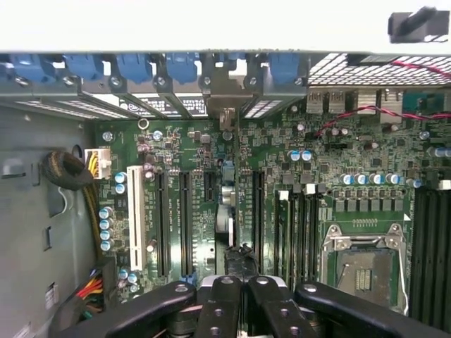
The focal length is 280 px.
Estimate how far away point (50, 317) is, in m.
0.179
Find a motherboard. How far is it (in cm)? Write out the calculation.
Position in the image: (320, 197)
Edge pixels: (99, 192), (413, 205)
Apparent span = √((413 - 99)² + (205 - 192)²) = 314 px
Real span ≈ 27.3 cm
Distance = focal length × real span / apparent span = 280 × 27.3 / 314 = 24.3 cm
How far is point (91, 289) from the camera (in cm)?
20.6
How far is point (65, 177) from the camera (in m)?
0.172
